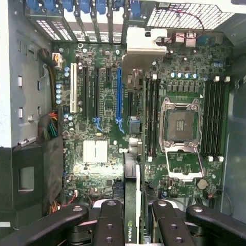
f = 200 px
**Along the viewing direction, how far away is the point at <233, 163> (cm)?**
around 36.1 centimetres

**What's the range from the camera to the open processor socket at <181, 126> (cm)?**
around 38.0 centimetres

**Tell me the distance from the camera to the point at <71, 62>. Measure in cm.**
around 36.1 centimetres

**Tell me how far it is between the point at <228, 31> and the open processor socket at <181, 126>. Measure in cm.**
around 17.2 centimetres

**How much distance separates the camera from the point at <211, 70> (cm)?**
around 37.4 centimetres

**In this picture, how far from the camera is the point at <228, 31> (cm)?**
around 30.9 centimetres

